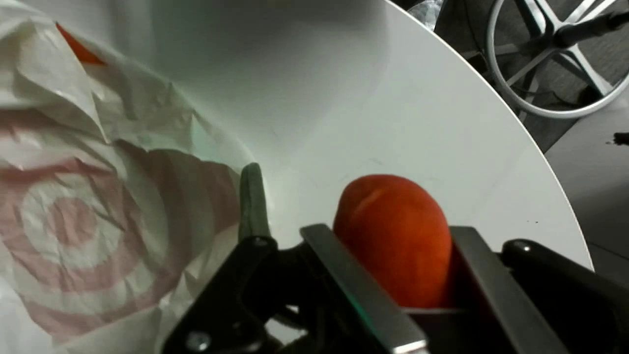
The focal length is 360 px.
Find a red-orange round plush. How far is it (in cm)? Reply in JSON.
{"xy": [391, 230], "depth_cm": 11.9}
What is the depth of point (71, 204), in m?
0.32
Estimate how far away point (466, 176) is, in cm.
31.7
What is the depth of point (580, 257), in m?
0.33
